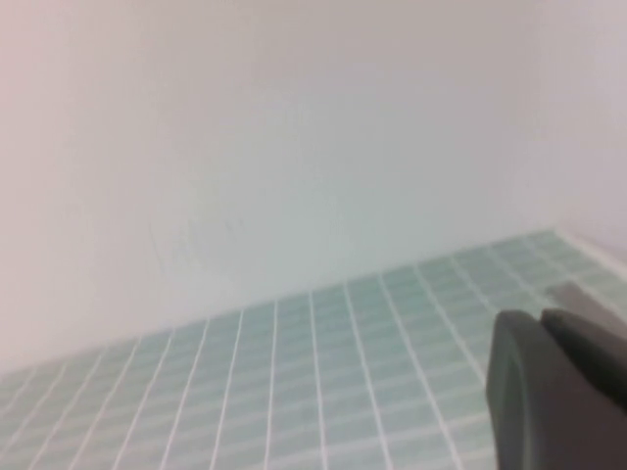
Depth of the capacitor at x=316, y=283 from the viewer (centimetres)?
Capacitor not found
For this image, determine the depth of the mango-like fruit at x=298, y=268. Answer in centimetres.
Not in the image
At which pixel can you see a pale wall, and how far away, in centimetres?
x=274, y=147, 70 centimeters
